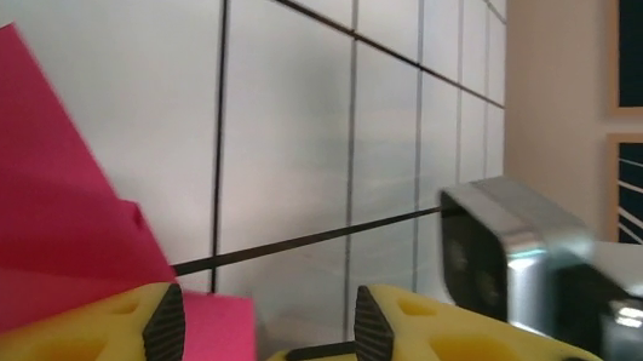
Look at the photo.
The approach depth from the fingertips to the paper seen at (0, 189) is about nineteen millimetres.
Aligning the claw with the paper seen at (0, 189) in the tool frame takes sixty millimetres left and fourteen millimetres up.
